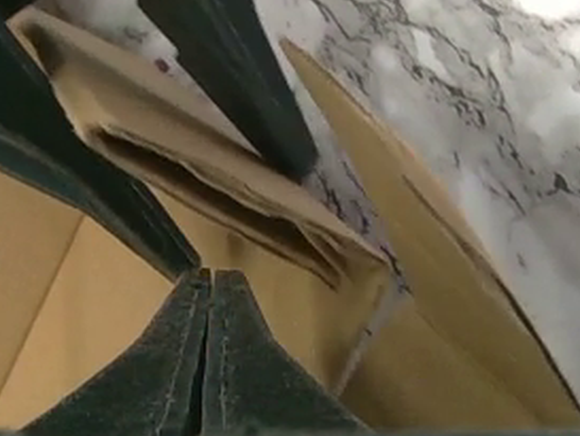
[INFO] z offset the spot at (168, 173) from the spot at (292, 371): 6 cm
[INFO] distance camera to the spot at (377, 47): 25 cm
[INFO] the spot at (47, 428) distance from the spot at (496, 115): 17 cm
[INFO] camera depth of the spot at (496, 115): 23 cm
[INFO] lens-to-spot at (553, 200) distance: 21 cm
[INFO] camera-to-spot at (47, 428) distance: 8 cm
